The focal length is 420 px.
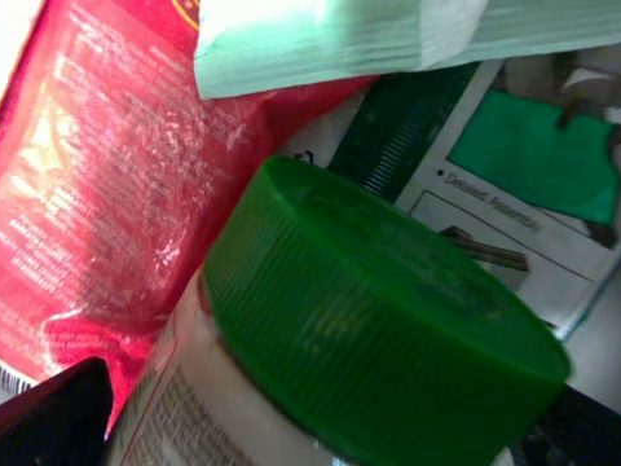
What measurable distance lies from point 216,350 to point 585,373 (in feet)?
0.378

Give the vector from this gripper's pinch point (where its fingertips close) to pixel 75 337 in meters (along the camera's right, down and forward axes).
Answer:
(-0.052, -0.009, 0.001)

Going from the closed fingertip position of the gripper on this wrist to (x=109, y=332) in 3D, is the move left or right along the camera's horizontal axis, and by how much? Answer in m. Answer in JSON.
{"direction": "left", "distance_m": 0.044}

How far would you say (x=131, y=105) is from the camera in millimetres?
82

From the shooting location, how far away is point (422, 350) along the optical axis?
53 mm

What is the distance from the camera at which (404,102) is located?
0.099 metres

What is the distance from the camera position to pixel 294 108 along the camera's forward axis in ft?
0.276

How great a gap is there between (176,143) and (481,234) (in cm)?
7.6

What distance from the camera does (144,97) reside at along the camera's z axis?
0.266ft

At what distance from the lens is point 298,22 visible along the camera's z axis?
73 mm

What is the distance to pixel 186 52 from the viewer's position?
78mm

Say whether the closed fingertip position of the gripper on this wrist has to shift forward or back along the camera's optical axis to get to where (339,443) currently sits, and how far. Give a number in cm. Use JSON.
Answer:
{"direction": "back", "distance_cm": 4.0}

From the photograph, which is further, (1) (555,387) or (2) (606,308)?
(2) (606,308)

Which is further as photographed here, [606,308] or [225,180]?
[606,308]

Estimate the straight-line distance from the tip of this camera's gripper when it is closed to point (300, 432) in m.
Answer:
0.039

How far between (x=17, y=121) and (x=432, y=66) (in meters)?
0.083

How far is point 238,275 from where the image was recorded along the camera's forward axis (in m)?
0.062

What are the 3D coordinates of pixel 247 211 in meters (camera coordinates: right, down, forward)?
(-0.010, -0.003, 0.066)

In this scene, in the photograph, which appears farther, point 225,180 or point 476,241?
point 476,241

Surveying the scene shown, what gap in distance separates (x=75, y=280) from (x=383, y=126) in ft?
0.261

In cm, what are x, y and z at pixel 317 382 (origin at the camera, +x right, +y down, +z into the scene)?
(0.1, 1.9, 5.5)

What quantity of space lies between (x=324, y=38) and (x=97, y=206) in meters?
0.058

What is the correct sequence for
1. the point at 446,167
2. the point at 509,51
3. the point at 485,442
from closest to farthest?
1. the point at 485,442
2. the point at 509,51
3. the point at 446,167

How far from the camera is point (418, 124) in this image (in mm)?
100

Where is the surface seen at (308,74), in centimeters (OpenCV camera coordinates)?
(0.0, -2.9, 7.7)

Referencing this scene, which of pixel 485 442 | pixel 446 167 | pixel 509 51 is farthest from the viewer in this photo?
pixel 446 167

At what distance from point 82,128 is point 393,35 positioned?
0.063 metres
